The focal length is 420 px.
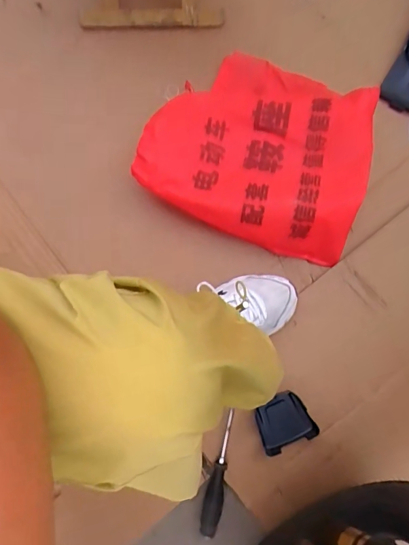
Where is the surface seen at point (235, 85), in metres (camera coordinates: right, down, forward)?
(0.059, -0.355, 0.790)

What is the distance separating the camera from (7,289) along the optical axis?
0.810ft

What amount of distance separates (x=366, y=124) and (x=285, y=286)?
0.312 m

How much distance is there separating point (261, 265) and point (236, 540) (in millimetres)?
452

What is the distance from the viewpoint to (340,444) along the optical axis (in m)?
0.676

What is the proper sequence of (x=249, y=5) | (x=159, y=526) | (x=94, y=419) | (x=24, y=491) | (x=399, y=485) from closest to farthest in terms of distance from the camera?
(x=24, y=491)
(x=94, y=419)
(x=399, y=485)
(x=159, y=526)
(x=249, y=5)

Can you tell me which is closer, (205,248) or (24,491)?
(24,491)

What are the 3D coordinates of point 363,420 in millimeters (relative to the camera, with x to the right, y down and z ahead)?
(262, 245, 688)

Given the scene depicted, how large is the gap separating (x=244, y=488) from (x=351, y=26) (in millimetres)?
949

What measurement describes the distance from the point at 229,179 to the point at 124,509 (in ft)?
1.857

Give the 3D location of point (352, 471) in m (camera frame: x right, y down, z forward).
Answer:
(0.235, 0.315, 0.660)

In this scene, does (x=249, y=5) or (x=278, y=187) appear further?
(x=249, y=5)

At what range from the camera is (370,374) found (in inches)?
27.86

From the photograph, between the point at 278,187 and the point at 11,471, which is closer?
the point at 11,471

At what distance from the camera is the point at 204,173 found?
696mm

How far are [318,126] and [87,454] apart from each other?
0.656m

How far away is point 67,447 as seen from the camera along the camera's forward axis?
0.722ft

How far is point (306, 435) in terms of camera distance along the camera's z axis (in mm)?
673

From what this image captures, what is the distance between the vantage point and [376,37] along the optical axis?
0.921m

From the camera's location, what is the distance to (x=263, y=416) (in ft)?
2.262

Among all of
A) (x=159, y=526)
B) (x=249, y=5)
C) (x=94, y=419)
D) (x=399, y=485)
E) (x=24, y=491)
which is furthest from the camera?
(x=249, y=5)

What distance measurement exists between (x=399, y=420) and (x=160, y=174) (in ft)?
1.844

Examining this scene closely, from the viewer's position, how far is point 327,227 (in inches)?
27.08
